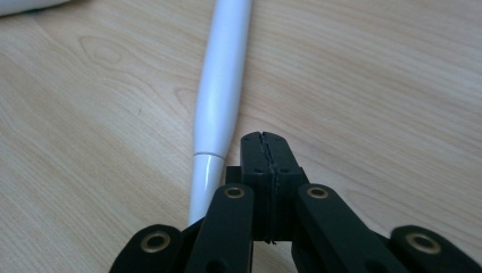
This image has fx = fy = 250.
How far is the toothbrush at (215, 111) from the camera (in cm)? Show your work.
True span: about 2.4 cm
Opposite edges: (196, 109), (237, 114)
Span in the image = sqrt((237 - 196)^2 + (114 - 109)^2) = 41 px
Depth = focal length * true span / span in the image = 250 * 2.4 / 41 = 14.6 cm
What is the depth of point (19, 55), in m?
0.19
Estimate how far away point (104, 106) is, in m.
0.16
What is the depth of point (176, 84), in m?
0.16
